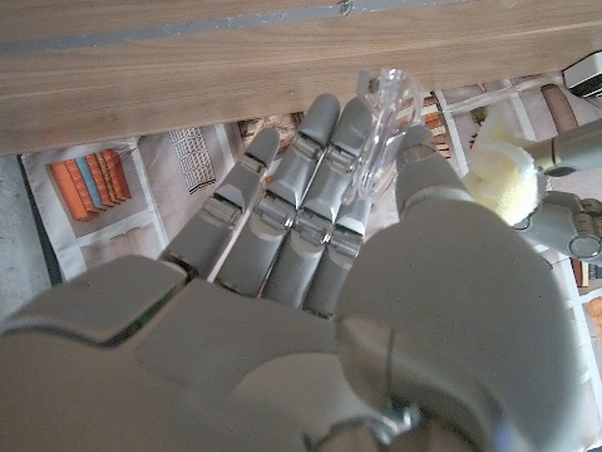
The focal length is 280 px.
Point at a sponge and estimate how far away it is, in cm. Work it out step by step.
Position in the image: (501, 180)
Edges: (475, 143), (535, 206)
Span in the image = √((535 − 475)² + (206 − 143)²) = 87 px
True span ≈ 5.1 cm
Distance = focal length × true span ÷ span in the image = 280 × 5.1 ÷ 87 = 16.4 cm
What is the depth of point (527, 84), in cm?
68.4
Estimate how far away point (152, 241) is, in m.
0.578
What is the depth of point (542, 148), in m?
0.154
